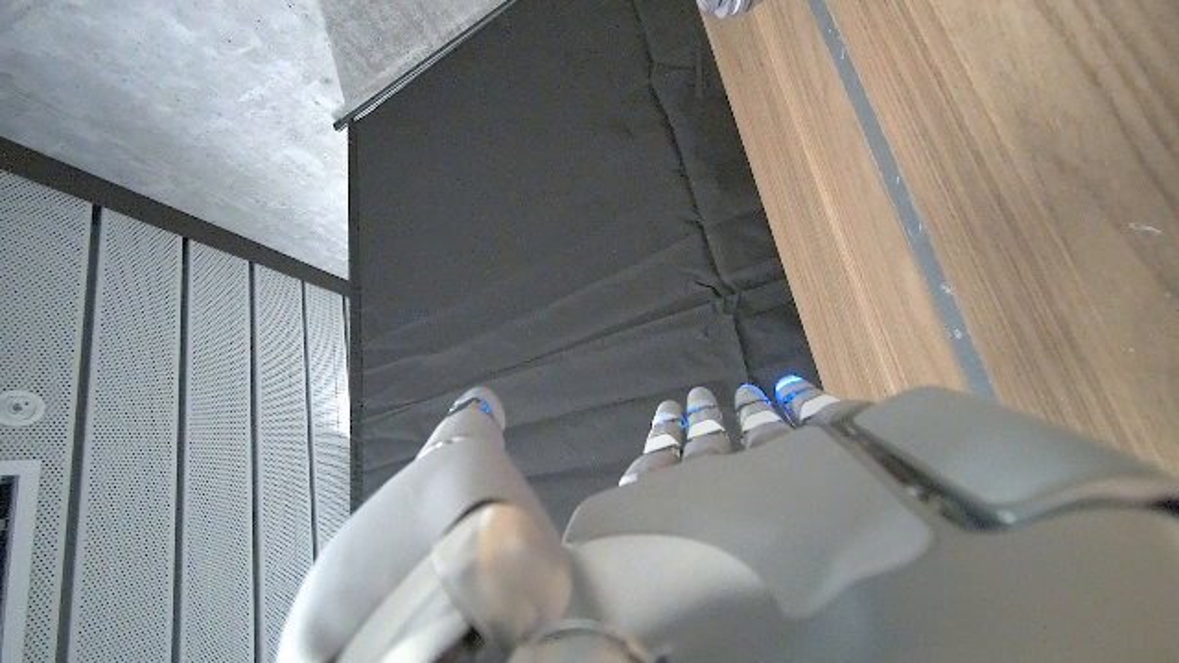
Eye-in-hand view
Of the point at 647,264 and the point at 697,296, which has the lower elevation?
The point at 697,296 is lower.
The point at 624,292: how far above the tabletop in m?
Its height is 0.208 m.
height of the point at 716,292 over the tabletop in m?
Its height is 0.072 m.
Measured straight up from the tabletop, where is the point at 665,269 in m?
It's 0.135 m up.
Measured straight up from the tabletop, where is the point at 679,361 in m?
It's 0.149 m up.
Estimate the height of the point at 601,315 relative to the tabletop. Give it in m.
Its height is 0.255 m.
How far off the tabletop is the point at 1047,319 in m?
Its height is 0.000 m.
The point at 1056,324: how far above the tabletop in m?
Its height is 0.000 m.
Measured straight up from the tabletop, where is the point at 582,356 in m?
It's 0.302 m up.
